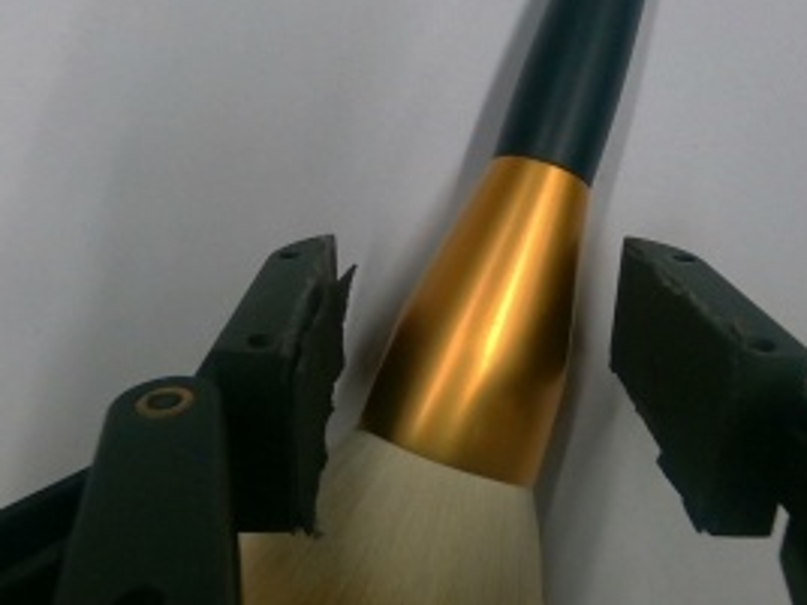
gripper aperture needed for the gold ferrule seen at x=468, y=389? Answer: About 24 millimeters
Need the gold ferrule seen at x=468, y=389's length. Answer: About 46 millimeters
